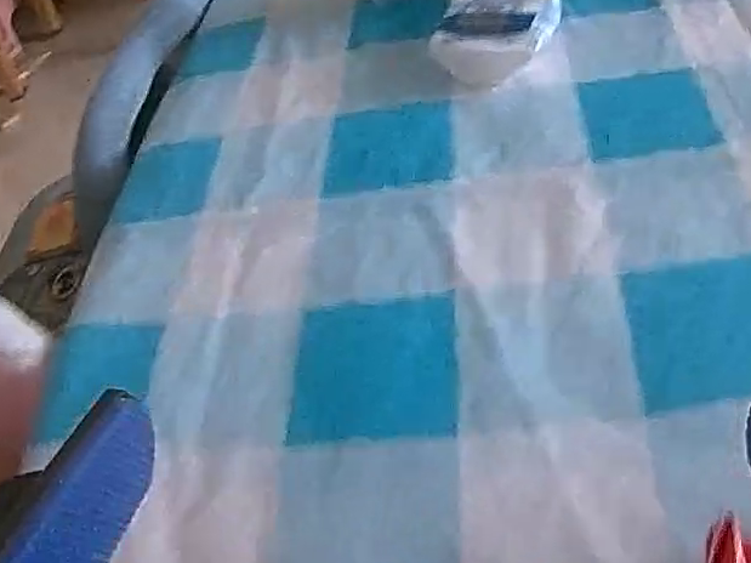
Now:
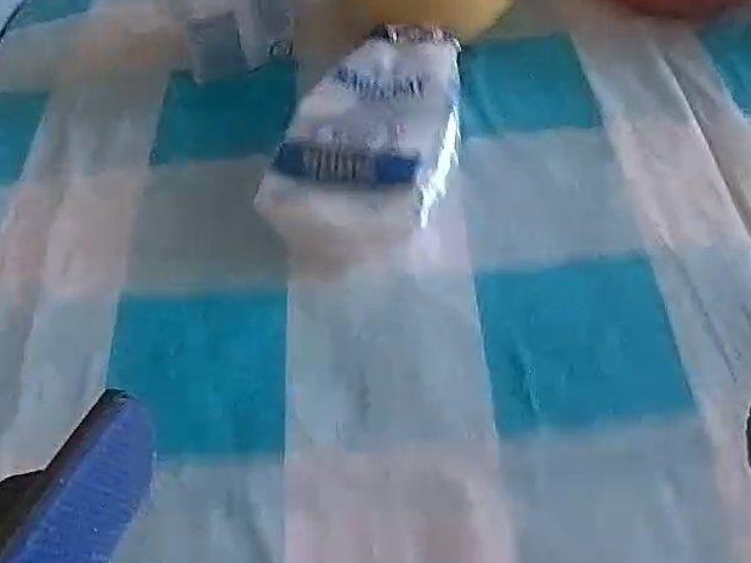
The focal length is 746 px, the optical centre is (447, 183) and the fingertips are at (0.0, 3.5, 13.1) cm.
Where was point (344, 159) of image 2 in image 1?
[485, 18]
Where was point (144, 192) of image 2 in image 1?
[346, 63]
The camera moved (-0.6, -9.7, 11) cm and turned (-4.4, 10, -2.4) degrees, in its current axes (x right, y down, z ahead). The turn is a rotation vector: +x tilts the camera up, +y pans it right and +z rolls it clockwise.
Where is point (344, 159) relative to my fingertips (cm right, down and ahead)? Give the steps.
In image 1: (485, 18)
Lens distortion: small
Without the rotation = (485, 18) rotated by (4.4, -10, 2.4) degrees = (362, -45)
Disparity in y = -45 − 159 = -204 px
Pixels from centre = -45 − 183 = -228 px
Depth = (focal length × move down − pixels from centre × move ahead) / disparity = (746 × (-9.7) − (-228) × 11) / (-204) = (-7236.2 − (-2508)) / (-204) = -4728.2 / (-204) = 23.2 cm
Right of the camera = (x − centre x) × depth / focal length = (344 − 447) × 23.2 / 746 = -3.2 cm
Down from the camera = (y − centre y) × depth / focal length = (159 − 183) × 23.2 / 746 = -0.7 cm
From the fingertips = (right, down, depth) − fingertips = (-3.2, -0.7, 23.2) − (0.0, 3.5, 13.1) = (-3.2, -4.2, 10.1) cm
Between the fingers? no
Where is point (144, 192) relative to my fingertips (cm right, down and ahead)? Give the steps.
In image 1: (346, 63)
Lens distortion: noticeable, but triangulation still works here
Without the rotation = (346, 63) rotated by (4.4, -10, 2.4) degrees = (213, -10)
Disparity in y = -10 − 192 = -202 px
Pixels from centre = -10 − 183 = -193 px
Depth = (focal length × move down − pixels from centre × move ahead) / disparity = (746 × (-9.7) − (-193) × 11) / (-202) = (-7236.2 − (-2123)) / (-202) = -5113.2 / (-202) = 25.3 cm
Right of the camera ≈ -10.9 cm
Down from the camera ≈ 0.3 cm
From the fingertips = (right, down, depth) − fingertips = (-10.9, 0.3, 25.3) − (0.0, 3.5, 13.1) = (-10.9, -3.2, 12.2) cm
Between the fingers? no
